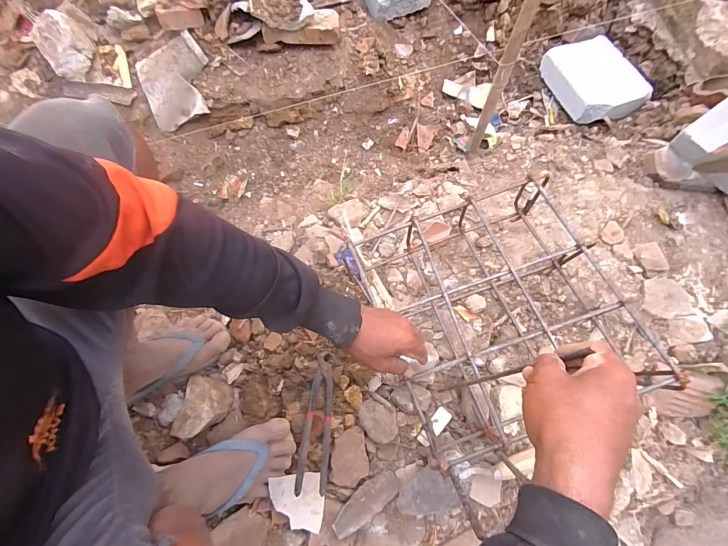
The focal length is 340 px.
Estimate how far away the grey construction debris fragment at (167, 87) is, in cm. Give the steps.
Opposite edges: (170, 40), (208, 113)
Real size ≈ 23.2 cm
Apparent size = √((208 − 170)² + (113 − 40)²) = 82 px
Distance = focal length × real size / apparent size = 340 × 23.2 / 82 = 96.2 cm
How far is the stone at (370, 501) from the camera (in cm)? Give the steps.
Opposite edges: (335, 534), (395, 474)
Real size ≈ 14.7 cm
Apparent size = √((395 − 335)² + (534 − 474)²) = 85 px
Distance = focal length × real size / apparent size = 340 × 14.7 / 85 = 58.8 cm
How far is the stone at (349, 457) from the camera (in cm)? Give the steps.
Opposite edges: (354, 426), (349, 488)
Real size ≈ 11.0 cm
Apparent size = √((354 − 349)² + (488 − 426)²) = 62 px
Distance = focal length × real size / apparent size = 340 × 11.0 / 62 = 60.3 cm
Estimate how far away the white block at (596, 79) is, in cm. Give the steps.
Opposite edges: (562, 44), (623, 118)
Real size ≈ 29.5 cm
Apparent size = √((623 − 562)² + (118 − 44)²) = 96 px
Distance = focal length × real size / apparent size = 340 × 29.5 / 96 = 104.5 cm
